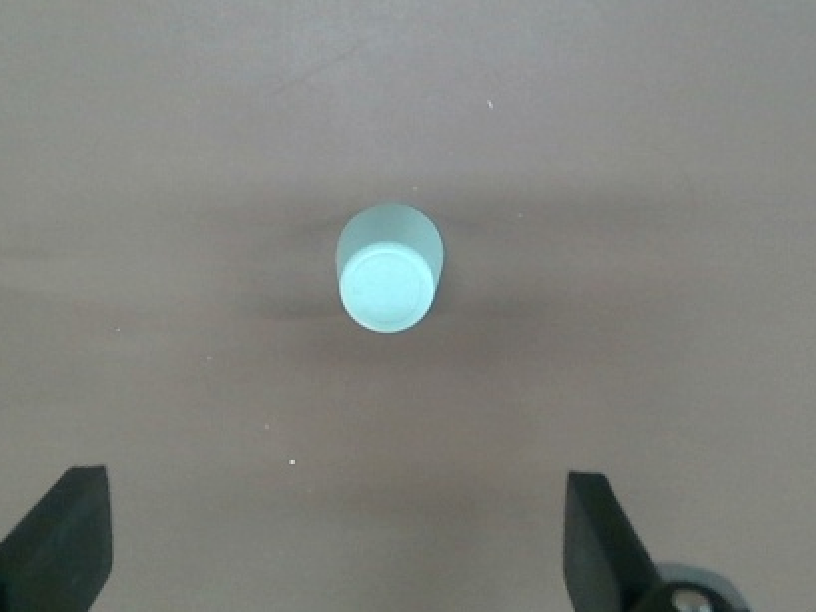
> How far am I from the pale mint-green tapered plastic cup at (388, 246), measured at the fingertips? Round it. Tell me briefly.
approx 29 cm
